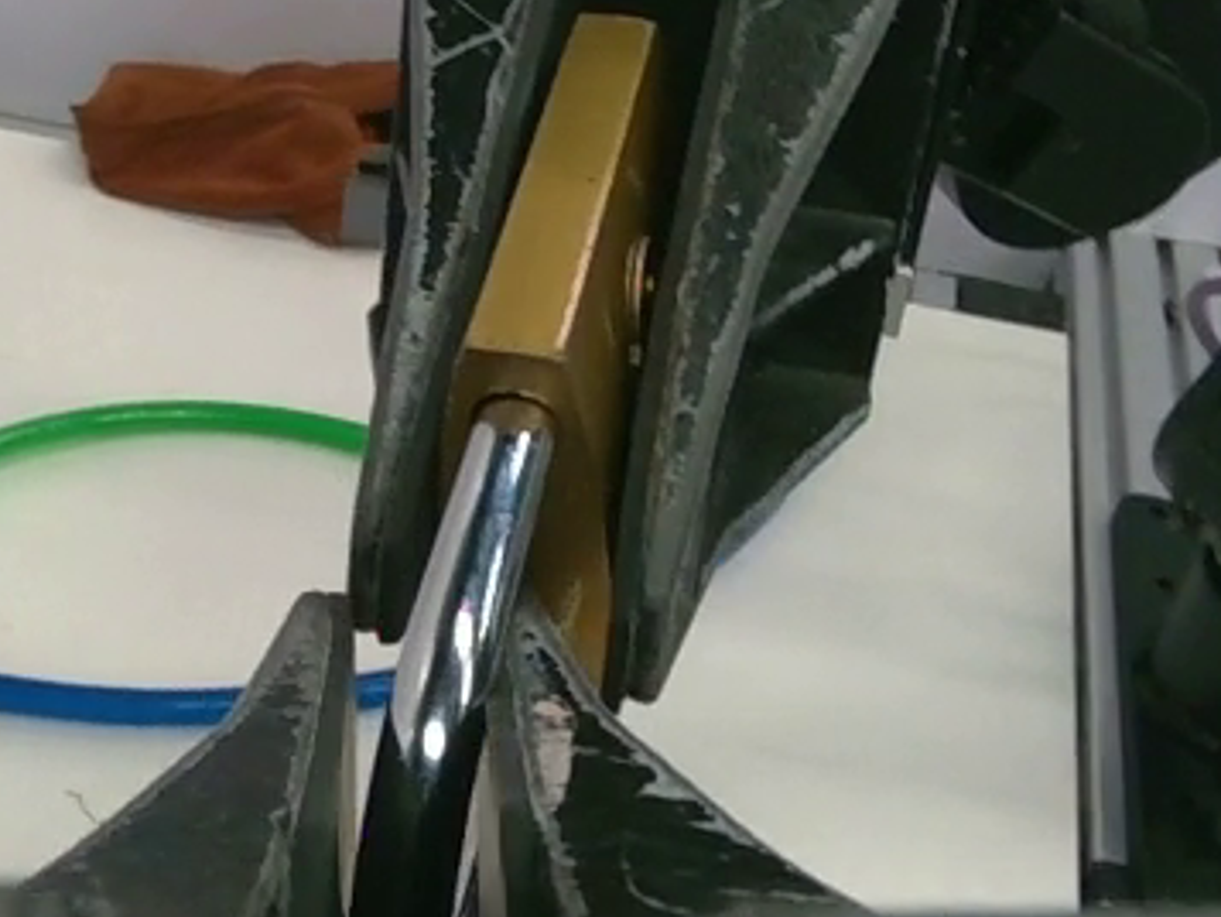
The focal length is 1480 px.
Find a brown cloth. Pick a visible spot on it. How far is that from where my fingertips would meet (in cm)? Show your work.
Where the fingertips would meet: pixel (429, 618), depth ≈ 14.9 cm
Brown cloth: pixel (206, 138), depth ≈ 72.9 cm
Forward = object depth − fingertip depth = 72.9 − 14.9 = 58.0 cm
Right of the fingertips ≈ -11.7 cm
Down from the fingertips ≈ -16.4 cm
Straight-line distance = √(forward² + right² + down²) = √(58.0² + (-11.7)² + (-16.4)²) = 61.4 cm
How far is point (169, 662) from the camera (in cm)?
51.4
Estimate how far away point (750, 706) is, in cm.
51.0
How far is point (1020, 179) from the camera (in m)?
0.271
